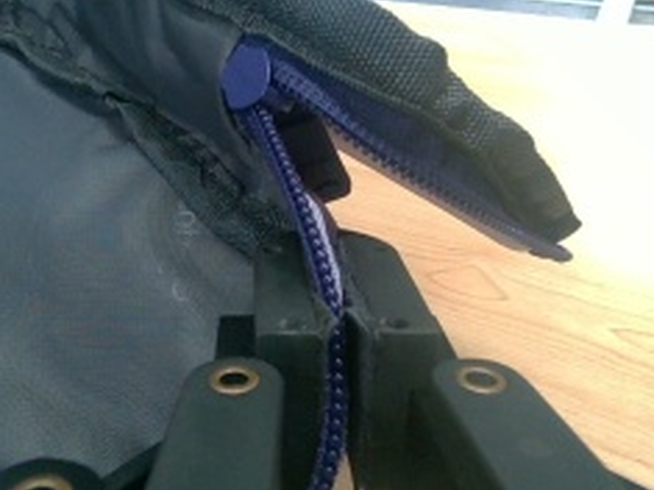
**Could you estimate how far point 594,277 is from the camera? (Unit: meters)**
About 0.244m.

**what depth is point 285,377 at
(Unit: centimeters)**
About 7.6cm.

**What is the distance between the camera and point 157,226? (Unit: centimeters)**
About 12.7cm.

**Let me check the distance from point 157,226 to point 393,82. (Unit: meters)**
About 0.064m.

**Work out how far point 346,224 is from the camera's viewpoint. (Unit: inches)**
About 10.8in.

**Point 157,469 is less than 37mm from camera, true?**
No.

